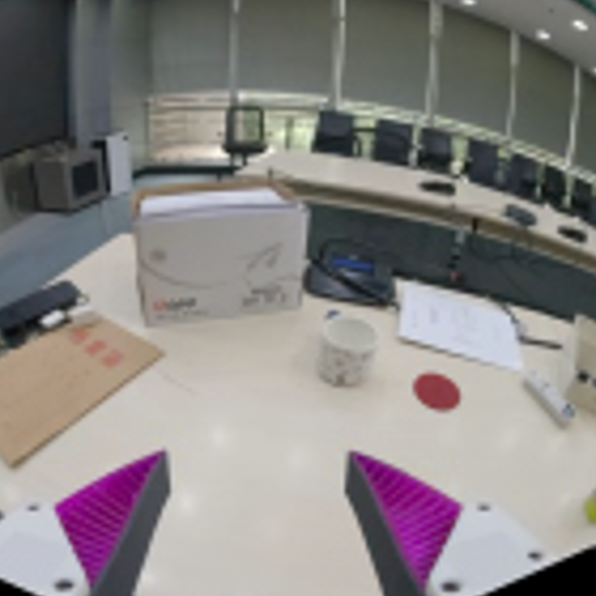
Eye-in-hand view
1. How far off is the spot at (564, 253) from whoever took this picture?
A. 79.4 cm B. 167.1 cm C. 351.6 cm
B
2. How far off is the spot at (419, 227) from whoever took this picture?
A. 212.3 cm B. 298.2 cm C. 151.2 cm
A
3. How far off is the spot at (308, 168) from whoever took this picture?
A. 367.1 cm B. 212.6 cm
B
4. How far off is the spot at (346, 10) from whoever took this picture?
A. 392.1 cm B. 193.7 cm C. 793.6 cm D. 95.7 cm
A
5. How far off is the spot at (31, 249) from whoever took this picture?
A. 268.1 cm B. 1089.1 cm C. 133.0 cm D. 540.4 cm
A
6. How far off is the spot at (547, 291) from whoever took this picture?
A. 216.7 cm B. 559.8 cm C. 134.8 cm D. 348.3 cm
A
